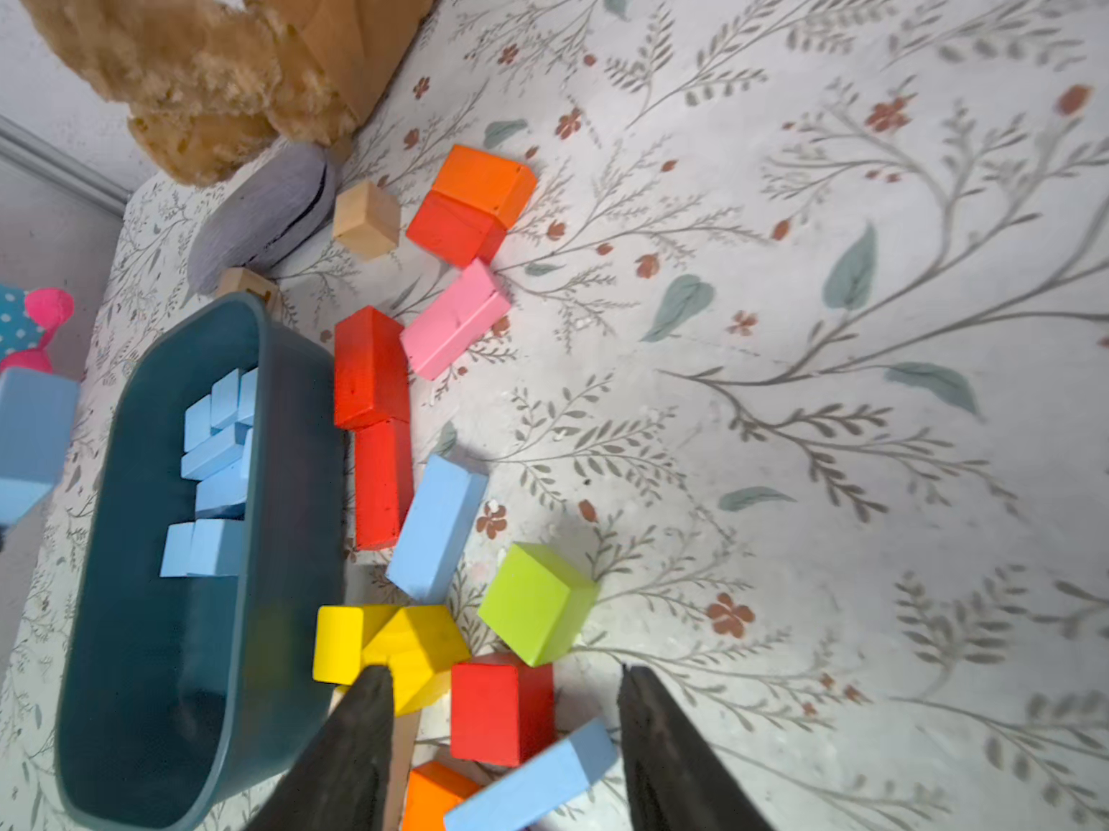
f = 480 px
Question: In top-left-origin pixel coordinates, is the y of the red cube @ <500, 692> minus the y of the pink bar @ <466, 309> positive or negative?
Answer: positive

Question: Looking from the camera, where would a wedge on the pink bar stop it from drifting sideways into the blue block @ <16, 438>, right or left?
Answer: left

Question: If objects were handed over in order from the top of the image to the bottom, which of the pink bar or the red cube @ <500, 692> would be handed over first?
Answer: the pink bar

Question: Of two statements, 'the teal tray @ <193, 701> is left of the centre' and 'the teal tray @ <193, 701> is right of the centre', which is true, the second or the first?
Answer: the first

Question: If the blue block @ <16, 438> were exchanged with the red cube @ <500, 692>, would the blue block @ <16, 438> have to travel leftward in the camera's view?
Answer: no

